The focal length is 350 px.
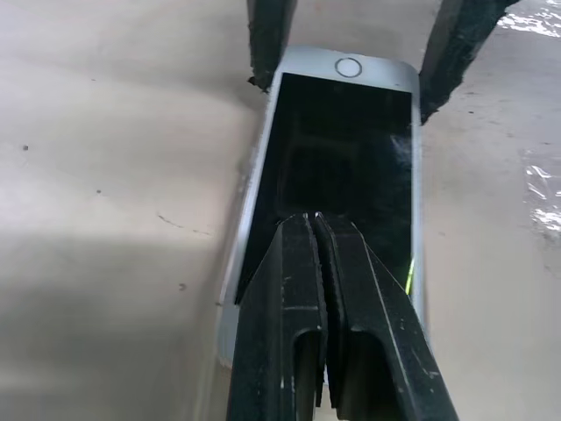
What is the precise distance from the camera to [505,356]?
99 millimetres

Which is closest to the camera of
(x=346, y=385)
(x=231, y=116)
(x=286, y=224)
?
(x=346, y=385)

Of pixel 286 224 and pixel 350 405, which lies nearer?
pixel 350 405

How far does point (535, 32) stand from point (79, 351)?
25.1 centimetres

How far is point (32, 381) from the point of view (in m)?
0.085

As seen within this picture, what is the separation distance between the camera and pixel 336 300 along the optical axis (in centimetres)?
6.2

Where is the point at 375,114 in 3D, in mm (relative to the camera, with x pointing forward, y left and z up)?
(125, -35, 35)

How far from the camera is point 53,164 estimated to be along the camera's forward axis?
118 mm

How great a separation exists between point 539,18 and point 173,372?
252 millimetres

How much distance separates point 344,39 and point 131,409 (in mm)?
168

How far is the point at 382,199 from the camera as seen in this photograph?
112mm

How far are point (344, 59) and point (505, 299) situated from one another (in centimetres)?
10.1

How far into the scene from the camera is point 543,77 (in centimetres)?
16.5

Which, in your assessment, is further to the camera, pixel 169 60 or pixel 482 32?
pixel 169 60

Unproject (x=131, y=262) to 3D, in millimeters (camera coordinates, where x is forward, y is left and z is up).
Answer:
(103, 44, -15)

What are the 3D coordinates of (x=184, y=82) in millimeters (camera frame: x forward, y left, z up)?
(143, 40, 54)

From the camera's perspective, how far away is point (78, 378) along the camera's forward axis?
8.6cm

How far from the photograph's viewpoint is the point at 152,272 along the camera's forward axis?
0.102 metres

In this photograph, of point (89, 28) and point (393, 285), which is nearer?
point (393, 285)

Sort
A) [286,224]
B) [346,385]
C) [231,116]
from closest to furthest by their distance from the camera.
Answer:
[346,385]
[286,224]
[231,116]

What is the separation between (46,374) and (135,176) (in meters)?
0.063

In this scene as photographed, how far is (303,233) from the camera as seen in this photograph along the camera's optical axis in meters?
0.080

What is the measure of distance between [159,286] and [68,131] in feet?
0.234
